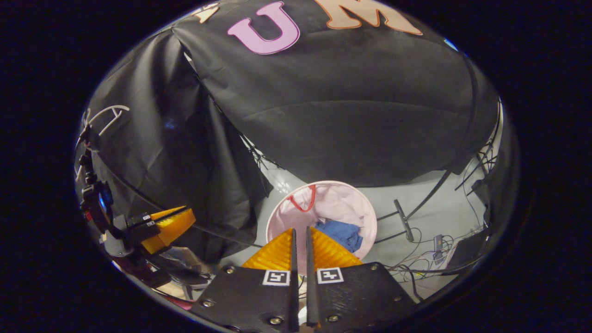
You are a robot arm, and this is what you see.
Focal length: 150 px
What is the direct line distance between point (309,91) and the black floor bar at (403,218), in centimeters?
103.6 centimeters
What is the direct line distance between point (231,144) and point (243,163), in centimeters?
13.2 centimeters
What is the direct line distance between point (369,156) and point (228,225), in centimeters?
85.3 centimeters
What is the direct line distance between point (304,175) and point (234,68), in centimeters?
76.9 centimeters
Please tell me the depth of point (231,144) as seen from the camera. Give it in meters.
0.681 meters
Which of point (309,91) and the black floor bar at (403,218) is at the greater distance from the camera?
the black floor bar at (403,218)
